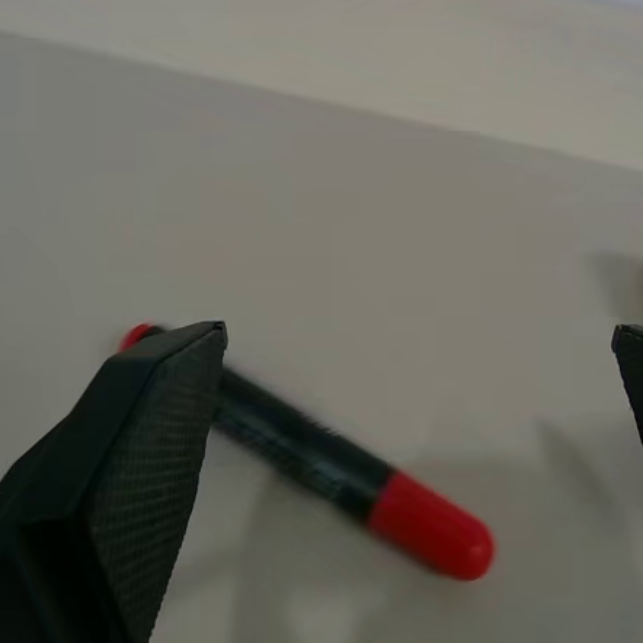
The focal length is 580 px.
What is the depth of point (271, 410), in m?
0.173
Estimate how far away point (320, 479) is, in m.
0.164
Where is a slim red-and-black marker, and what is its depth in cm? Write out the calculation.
Position in the image: (389, 501)
Edges: (335, 504), (366, 453)
Size in the image = sqrt((366 - 335)^2 + (504 - 453)^2) = 60 px
True size: about 1.6 cm
Distance = focal length * true size / size in the image = 580 * 1.6 / 60 = 15.5 cm
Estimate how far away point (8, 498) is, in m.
0.059
